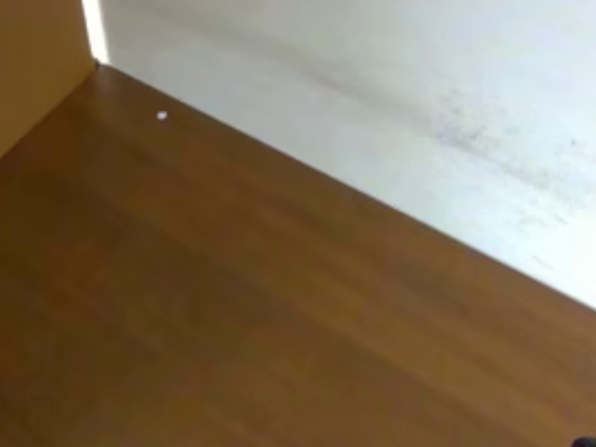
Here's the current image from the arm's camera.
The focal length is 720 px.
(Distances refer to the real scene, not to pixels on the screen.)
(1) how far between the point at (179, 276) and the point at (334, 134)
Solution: ~203 mm
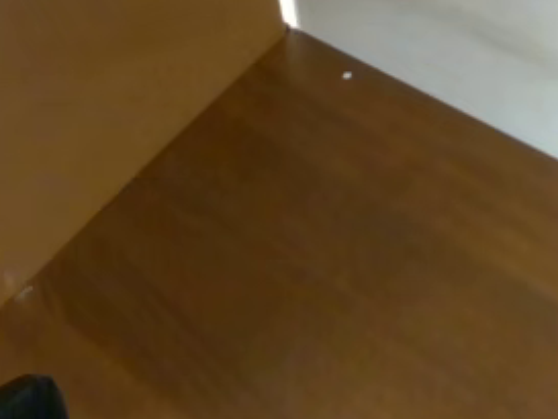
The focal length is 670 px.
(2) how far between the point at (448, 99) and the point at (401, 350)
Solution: ~296 mm
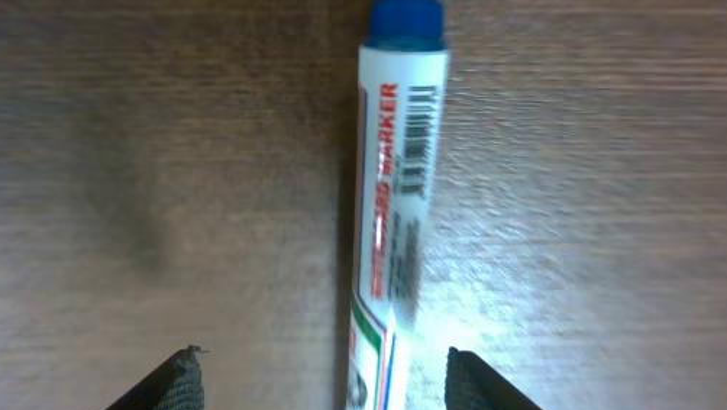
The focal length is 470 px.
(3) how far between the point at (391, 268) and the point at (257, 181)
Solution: ~35 mm
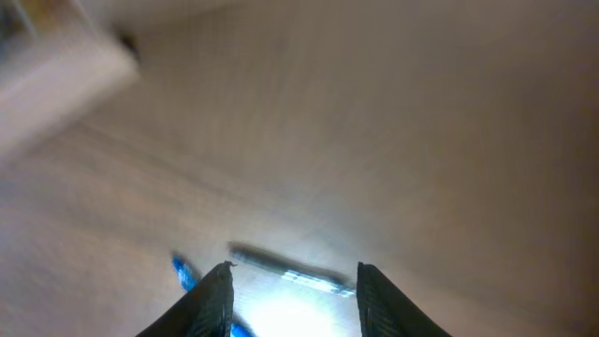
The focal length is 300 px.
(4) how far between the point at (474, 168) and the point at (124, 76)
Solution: ~362 mm
